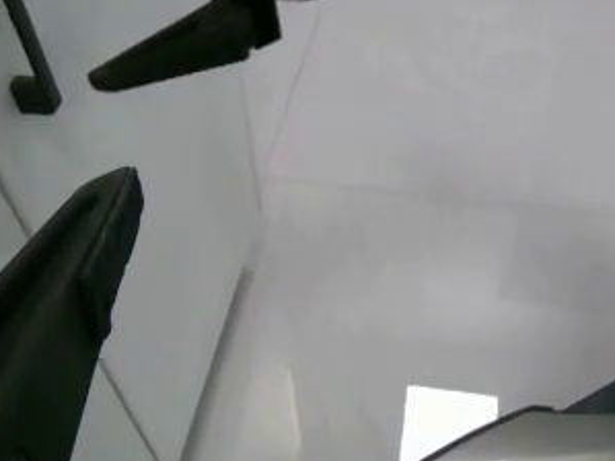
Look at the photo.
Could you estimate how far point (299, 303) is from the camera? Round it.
Approximately 92 cm
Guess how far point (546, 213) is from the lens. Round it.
Approximately 98 cm
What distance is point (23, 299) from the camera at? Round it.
Approximately 10 cm
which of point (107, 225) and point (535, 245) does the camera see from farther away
Point (535, 245)
